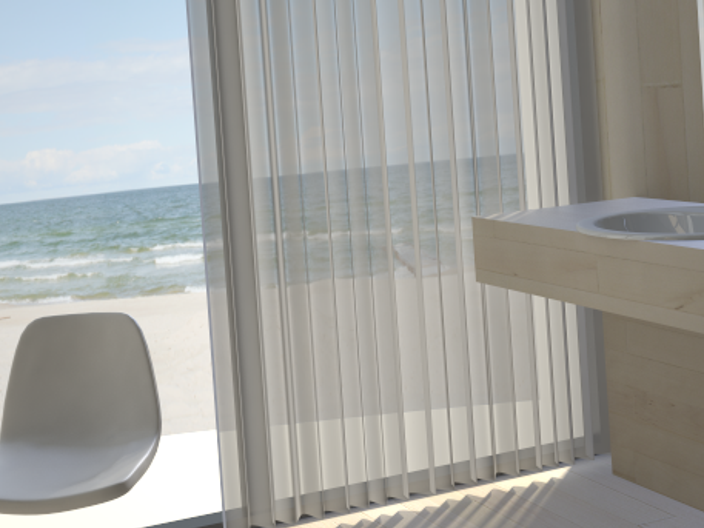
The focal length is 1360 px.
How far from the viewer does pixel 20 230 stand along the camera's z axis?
13394 mm

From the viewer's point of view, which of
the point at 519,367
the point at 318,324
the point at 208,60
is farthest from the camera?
the point at 519,367

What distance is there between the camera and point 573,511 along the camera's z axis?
364 cm

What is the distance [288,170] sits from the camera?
11.6ft

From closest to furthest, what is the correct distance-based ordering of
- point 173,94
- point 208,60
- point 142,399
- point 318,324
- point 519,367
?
point 142,399 → point 208,60 → point 318,324 → point 519,367 → point 173,94

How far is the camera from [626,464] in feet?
12.7

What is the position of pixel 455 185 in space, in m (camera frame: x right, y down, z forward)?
(0.28, -0.21, 3.71)

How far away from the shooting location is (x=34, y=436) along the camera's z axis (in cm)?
314

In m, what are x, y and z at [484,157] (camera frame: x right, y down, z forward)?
(0.37, -0.30, 3.78)

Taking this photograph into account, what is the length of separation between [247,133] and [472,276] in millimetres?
775

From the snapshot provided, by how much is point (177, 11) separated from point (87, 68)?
41.6 inches

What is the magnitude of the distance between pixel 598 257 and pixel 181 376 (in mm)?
11089

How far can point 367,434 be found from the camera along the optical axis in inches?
147

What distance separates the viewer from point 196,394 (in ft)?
45.9

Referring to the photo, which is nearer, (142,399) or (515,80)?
(142,399)

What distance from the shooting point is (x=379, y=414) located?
3.67 m

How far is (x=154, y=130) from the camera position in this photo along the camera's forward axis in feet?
44.5

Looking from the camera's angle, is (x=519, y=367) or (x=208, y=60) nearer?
(x=208, y=60)

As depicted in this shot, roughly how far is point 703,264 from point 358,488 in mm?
1292

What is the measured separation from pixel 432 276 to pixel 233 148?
0.66 metres

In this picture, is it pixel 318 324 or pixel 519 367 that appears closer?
pixel 318 324

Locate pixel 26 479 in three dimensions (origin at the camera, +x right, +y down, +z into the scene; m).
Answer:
(-0.68, 0.44, 2.92)

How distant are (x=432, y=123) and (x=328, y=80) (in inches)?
13.4
